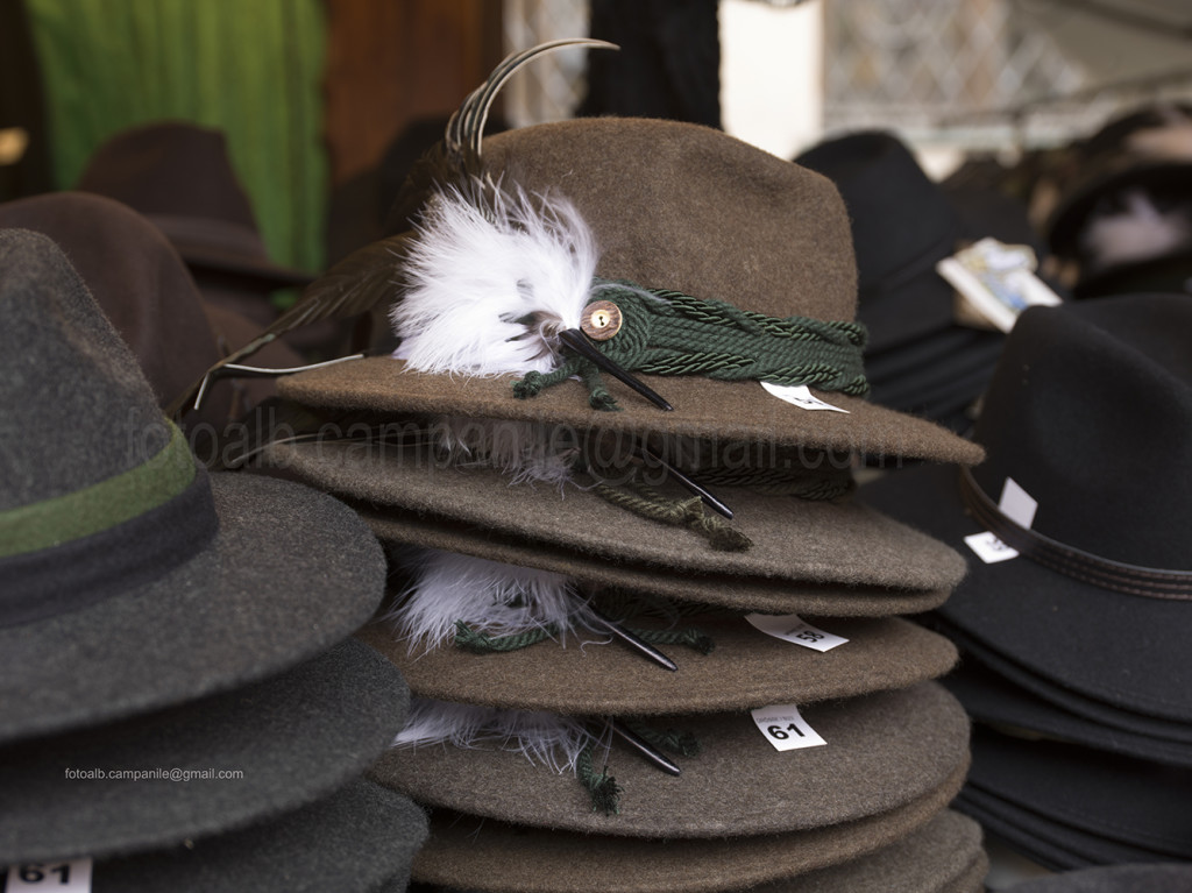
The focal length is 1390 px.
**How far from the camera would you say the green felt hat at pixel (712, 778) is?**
58.2 centimeters or so.

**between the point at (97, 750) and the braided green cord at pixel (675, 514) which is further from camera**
It's the braided green cord at pixel (675, 514).

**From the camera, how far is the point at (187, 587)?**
Looks like 48.3 centimeters.

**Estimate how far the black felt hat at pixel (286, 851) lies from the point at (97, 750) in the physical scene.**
7.7 centimeters or so.

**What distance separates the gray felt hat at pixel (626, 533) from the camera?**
Its depth is about 54.5 centimeters.

